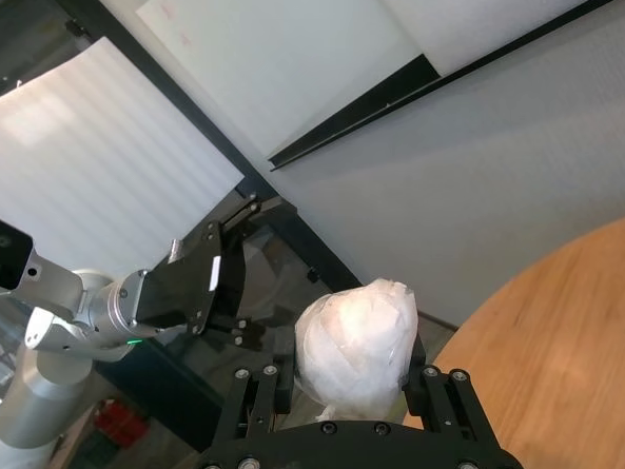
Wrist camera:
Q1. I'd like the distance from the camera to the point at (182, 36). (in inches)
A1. 59.7

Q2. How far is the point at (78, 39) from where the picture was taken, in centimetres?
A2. 212.5

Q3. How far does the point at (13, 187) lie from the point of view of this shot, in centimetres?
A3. 183.6

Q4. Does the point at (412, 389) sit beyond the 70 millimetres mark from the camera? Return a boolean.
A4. True

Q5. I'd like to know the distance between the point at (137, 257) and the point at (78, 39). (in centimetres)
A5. 116.4

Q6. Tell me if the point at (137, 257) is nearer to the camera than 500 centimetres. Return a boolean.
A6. True

